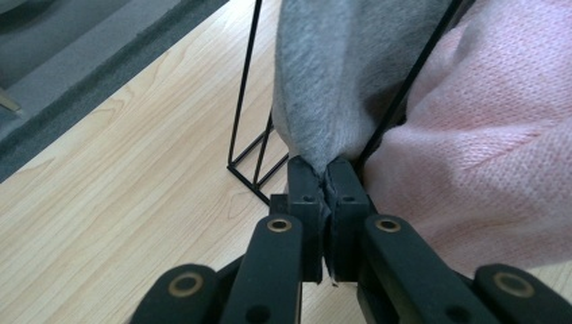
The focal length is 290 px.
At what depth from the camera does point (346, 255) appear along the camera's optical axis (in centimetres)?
8.0

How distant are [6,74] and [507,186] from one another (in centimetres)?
160.6

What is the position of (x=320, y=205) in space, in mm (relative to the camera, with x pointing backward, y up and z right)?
(-81, -12, 9)

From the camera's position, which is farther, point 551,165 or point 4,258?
point 4,258

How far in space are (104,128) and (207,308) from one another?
29.0 cm

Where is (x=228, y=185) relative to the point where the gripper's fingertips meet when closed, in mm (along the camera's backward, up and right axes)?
(-135, -13, -59)

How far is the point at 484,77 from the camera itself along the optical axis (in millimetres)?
81

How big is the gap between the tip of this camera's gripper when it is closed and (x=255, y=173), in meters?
0.132

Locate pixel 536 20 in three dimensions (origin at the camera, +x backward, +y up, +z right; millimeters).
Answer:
(-76, 37, 65)

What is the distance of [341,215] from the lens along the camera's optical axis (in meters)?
0.078

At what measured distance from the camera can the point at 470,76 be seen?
3.29 inches

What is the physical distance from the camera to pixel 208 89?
29.2 centimetres

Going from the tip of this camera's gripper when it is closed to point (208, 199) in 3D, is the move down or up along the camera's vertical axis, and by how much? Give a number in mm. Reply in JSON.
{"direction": "down", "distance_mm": 24}

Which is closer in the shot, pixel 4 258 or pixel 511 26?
pixel 511 26

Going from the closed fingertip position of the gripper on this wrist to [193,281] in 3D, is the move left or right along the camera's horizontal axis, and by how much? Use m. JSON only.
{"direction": "left", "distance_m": 0.027}

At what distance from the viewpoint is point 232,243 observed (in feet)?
0.749

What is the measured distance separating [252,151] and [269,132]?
0.87 inches

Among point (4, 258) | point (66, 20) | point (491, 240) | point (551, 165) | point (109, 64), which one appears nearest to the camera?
point (551, 165)

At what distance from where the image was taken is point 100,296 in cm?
22.0

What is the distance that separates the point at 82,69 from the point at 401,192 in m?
1.357

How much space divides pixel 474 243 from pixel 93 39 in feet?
4.829

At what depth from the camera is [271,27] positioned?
32.0 cm

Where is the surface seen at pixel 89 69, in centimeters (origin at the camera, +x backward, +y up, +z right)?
(-111.5, 35.5, -75.6)

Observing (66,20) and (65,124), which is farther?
(66,20)

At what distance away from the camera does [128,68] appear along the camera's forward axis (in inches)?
43.43

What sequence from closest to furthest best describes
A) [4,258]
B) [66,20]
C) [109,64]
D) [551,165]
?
[551,165], [4,258], [109,64], [66,20]

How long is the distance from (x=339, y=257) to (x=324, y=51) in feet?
0.190
